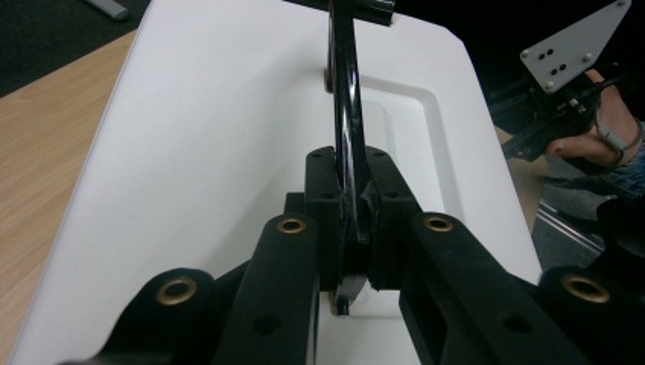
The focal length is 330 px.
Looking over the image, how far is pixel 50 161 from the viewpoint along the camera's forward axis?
0.337 meters

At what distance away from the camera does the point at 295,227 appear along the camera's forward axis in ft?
0.262

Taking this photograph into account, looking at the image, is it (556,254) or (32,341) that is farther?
(556,254)

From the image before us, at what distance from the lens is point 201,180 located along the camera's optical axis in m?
0.169

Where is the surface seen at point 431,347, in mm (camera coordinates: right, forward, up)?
(23, 68, -34)

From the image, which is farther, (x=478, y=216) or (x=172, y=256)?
(x=478, y=216)

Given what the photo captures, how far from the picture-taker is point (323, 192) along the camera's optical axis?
0.288 feet

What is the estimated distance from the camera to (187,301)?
0.057 m

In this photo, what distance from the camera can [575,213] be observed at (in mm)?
1166

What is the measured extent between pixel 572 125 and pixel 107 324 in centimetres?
39.2

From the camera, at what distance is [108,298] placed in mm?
121

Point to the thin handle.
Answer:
(344,114)

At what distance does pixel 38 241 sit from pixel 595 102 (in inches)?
20.69

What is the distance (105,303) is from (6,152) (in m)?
0.329

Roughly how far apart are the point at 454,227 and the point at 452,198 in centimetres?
15.1

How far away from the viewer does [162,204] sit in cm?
15.5

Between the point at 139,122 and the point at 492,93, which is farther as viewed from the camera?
the point at 492,93

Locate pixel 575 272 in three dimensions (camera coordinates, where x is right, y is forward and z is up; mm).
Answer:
(47, 61, -17)
